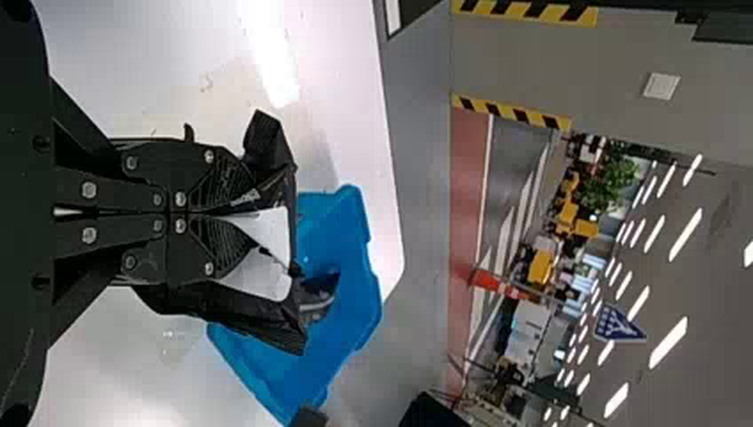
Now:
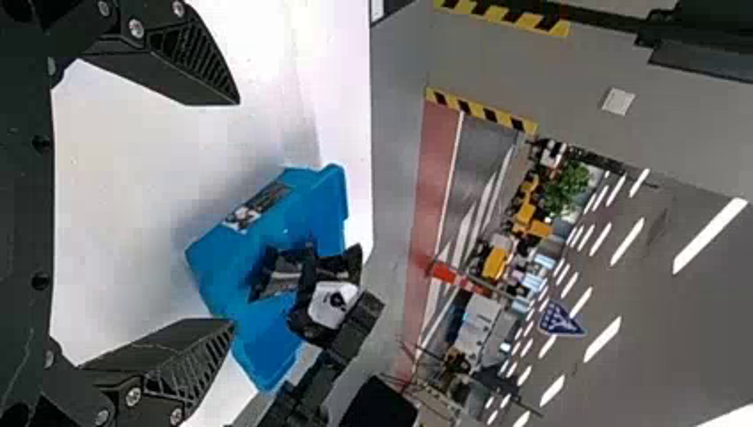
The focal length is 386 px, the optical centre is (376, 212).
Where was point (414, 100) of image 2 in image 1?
[440, 108]
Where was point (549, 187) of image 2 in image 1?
[591, 184]
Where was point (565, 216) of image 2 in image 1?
[612, 212]
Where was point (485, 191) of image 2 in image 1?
[523, 193]
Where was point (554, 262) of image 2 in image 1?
[605, 261]
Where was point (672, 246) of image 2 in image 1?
[740, 236]
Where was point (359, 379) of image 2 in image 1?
[407, 397]
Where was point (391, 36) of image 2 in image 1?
[409, 48]
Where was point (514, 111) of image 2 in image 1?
[546, 109]
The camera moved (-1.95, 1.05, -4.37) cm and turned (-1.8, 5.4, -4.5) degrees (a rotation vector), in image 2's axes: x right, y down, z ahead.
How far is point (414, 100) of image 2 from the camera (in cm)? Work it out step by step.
In image 1: (440, 108)
Lens distortion: small
With the camera's turn undone = (440, 108) rotated by (1.8, -5.4, 4.5) degrees = (412, 100)
Shift in x = 412 - 414 = -2 px, too small to triangulate
Depth: about 264.8 cm
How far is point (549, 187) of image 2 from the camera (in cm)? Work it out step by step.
In image 1: (591, 184)
Lens distortion: small
With the camera's turn undone = (591, 184) rotated by (1.8, -5.4, 4.5) degrees = (548, 188)
Shift in x = 548 - 549 = -1 px, too small to triangulate
Depth: about 948.8 cm
